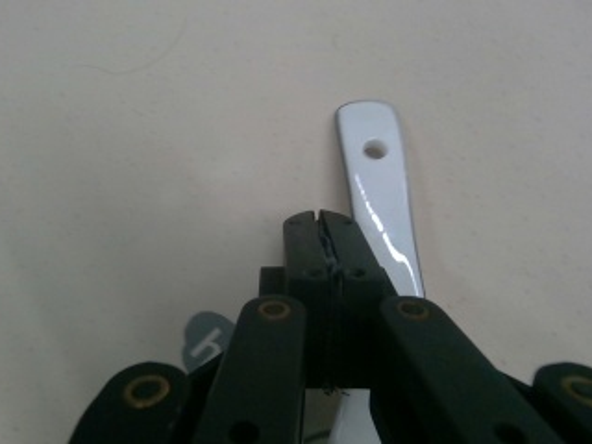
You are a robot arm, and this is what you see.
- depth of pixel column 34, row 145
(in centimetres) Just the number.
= 13
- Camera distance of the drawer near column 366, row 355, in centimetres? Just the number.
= no drawer visible
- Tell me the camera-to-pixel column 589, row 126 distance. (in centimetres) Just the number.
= 12
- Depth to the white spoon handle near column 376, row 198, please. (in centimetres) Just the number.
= 11
